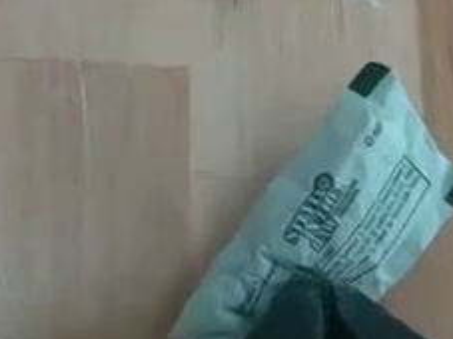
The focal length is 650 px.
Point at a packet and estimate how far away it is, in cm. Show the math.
Position in the image: (348, 216)
Endpoints: (265, 193), (387, 290)
Size in the image = sqrt((387 - 265)^2 + (290 - 193)^2) = 156 px
True size: about 2.6 cm
Depth = focal length * true size / size in the image = 650 * 2.6 / 156 = 10.8 cm
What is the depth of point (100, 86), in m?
0.111
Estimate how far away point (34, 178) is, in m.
0.106
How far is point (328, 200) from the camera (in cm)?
10.4
